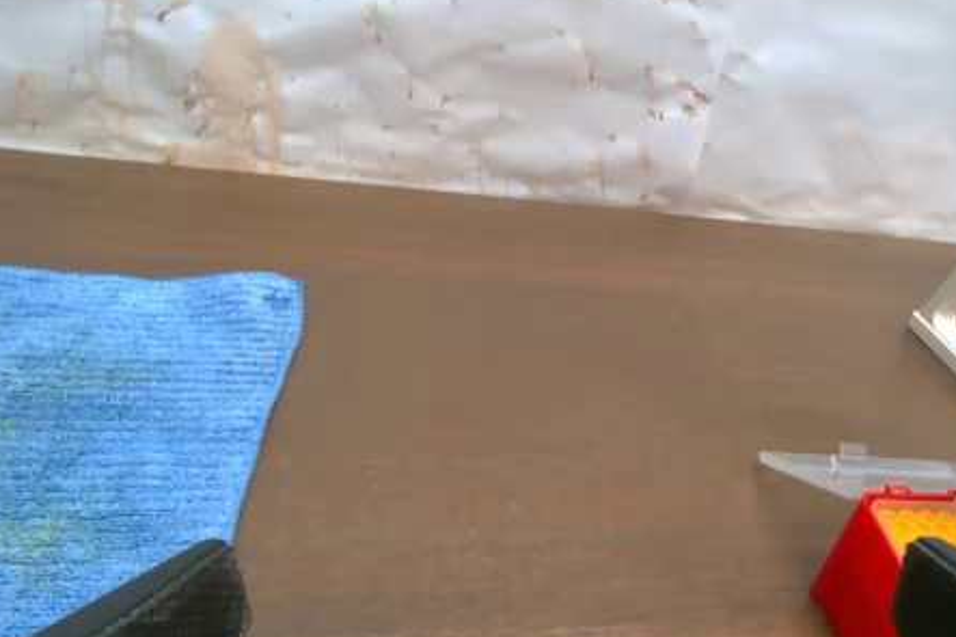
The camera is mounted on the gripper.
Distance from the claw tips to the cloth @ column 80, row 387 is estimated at 0.329 metres.
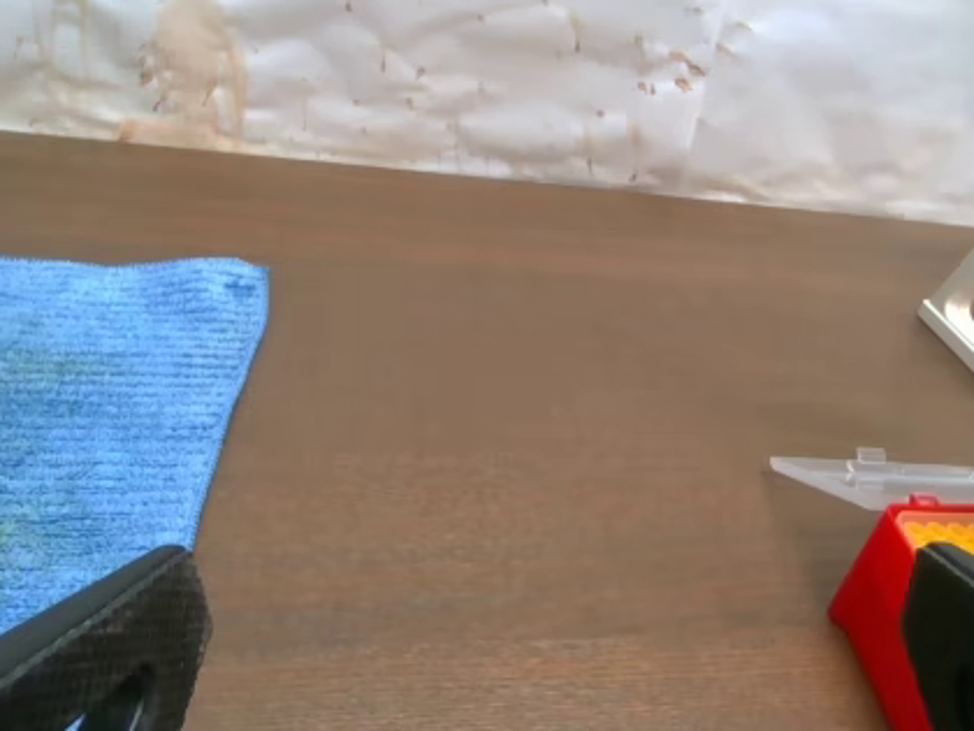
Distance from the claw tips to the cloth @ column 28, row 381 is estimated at 0.329 metres.
